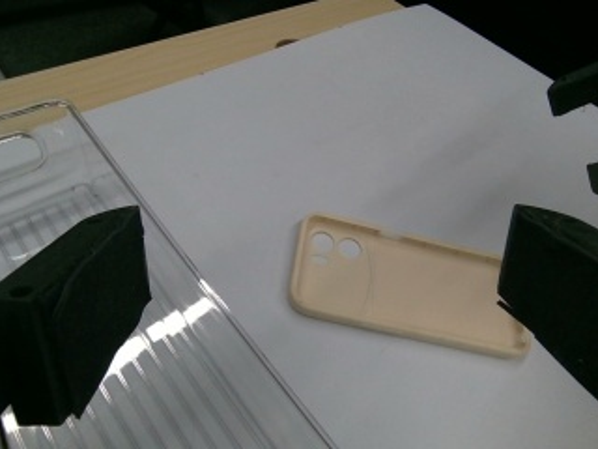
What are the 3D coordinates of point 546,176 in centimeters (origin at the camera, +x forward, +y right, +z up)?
(40.4, 24.9, 4.8)

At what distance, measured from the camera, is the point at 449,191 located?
36.4 centimetres

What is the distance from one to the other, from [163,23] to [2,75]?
1.959 ft

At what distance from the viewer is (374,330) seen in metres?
0.269

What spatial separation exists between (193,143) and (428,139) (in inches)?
8.95

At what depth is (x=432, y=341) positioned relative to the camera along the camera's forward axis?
0.270m

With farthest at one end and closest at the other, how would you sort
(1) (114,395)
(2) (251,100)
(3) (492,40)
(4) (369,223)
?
(3) (492,40), (2) (251,100), (4) (369,223), (1) (114,395)

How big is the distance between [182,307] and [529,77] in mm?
518

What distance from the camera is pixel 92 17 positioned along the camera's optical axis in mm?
1453

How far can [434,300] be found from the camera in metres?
0.291

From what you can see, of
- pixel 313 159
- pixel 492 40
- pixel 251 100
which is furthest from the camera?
pixel 492 40

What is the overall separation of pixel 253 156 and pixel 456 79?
290 millimetres

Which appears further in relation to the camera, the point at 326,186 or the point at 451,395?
the point at 326,186

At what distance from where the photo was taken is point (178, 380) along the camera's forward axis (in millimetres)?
227

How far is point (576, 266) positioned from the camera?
7.1 cm

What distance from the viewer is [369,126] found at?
397 mm

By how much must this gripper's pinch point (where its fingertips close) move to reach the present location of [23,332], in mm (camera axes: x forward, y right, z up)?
(-50, -52, -14)

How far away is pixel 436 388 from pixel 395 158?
205 millimetres

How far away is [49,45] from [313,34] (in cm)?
120.9

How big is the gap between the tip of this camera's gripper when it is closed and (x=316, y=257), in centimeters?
18.4

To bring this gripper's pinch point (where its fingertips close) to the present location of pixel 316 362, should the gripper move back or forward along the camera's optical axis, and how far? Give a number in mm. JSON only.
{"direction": "forward", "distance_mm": 137}

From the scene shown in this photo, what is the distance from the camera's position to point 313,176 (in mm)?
342

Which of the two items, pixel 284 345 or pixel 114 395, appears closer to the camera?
pixel 114 395

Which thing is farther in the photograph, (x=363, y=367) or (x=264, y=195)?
(x=264, y=195)

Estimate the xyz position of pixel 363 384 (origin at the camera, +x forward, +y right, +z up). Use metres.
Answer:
(0.246, 0.039, -0.097)

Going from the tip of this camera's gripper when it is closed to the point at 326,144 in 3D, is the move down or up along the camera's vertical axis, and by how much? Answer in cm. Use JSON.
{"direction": "up", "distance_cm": 7.4}

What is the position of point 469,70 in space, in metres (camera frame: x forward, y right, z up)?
(0.502, 0.213, 0.192)
